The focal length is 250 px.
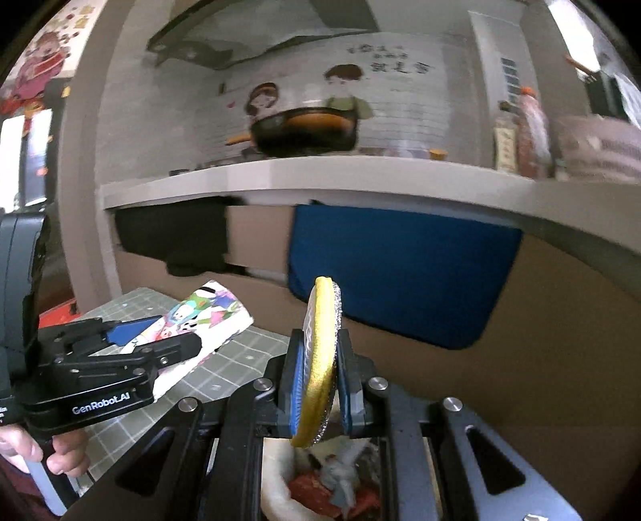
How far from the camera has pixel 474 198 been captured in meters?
0.28

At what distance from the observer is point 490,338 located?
1.087ft

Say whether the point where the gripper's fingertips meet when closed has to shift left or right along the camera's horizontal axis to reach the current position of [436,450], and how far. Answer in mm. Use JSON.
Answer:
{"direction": "right", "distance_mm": 36}

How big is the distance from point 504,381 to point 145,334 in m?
0.48

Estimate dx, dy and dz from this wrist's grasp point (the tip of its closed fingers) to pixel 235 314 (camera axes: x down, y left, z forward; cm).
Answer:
(-0.4, 6.4, 4.7)

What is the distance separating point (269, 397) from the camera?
0.246 ft

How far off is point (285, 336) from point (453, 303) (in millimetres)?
340

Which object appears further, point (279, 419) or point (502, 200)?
point (502, 200)

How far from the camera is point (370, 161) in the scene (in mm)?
321

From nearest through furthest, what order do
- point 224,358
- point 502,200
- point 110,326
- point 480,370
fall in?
point 110,326 < point 502,200 < point 480,370 < point 224,358

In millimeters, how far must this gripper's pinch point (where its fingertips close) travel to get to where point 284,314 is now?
378

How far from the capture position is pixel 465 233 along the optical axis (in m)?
0.31

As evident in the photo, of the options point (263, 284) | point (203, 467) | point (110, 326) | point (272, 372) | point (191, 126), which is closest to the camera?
point (203, 467)

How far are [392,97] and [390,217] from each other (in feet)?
2.34

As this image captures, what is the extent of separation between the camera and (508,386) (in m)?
0.27

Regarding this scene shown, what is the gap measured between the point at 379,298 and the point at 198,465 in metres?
0.38

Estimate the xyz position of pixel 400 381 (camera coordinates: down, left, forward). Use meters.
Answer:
(0.217, -0.160, 0.434)

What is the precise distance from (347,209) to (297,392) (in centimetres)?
33.4

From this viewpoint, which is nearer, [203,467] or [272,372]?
[203,467]

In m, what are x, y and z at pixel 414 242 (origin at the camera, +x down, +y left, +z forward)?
(-0.044, -0.144, 0.350)

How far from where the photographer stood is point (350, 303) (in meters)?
0.42

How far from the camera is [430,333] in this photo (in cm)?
37.9

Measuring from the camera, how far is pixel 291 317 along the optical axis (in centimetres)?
49.2

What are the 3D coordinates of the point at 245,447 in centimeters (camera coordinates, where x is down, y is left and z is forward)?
(4.6, 1.9, 5.0)

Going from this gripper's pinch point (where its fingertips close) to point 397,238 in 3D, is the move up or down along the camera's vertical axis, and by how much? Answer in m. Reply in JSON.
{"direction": "up", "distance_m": 0.087}

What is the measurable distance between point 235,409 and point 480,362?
0.44 metres

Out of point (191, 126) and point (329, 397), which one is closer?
point (329, 397)
